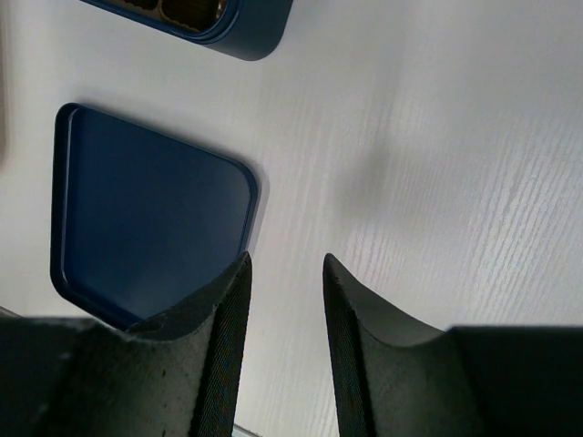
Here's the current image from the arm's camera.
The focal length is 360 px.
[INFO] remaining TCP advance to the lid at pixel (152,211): 10.4cm
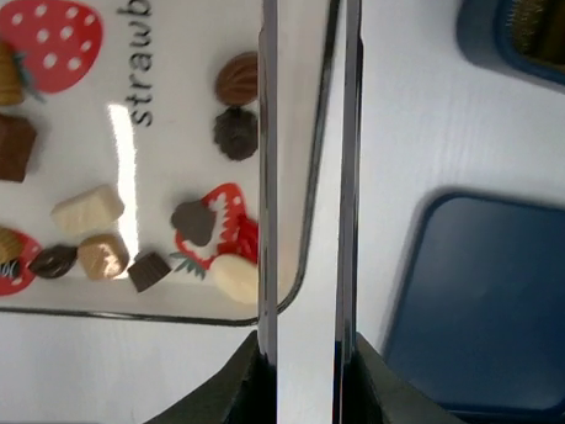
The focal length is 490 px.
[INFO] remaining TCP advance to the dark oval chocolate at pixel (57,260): 12.1cm
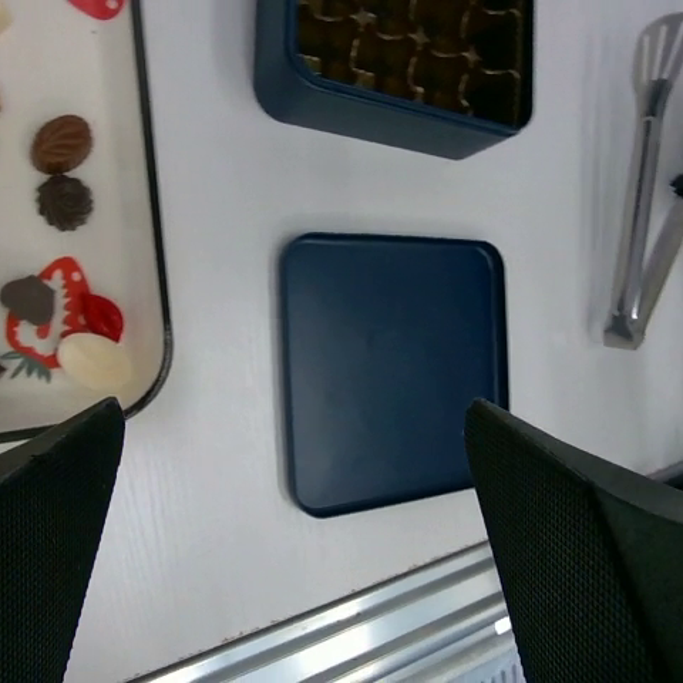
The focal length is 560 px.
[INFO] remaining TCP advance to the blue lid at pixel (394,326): 18.2cm
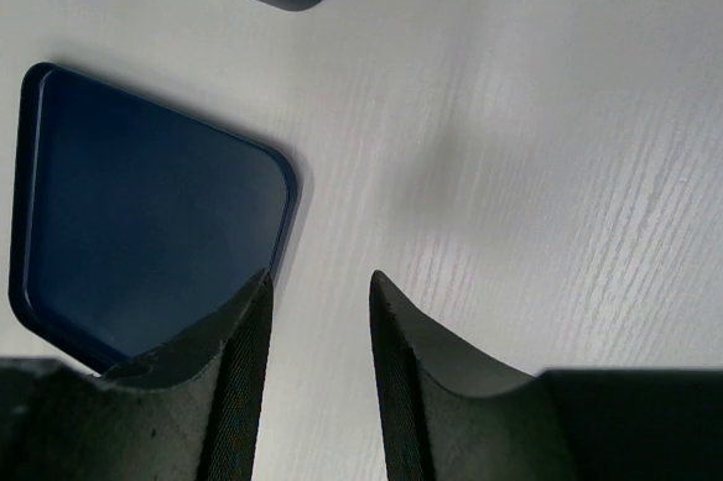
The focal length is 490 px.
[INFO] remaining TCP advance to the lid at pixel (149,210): 10.5cm
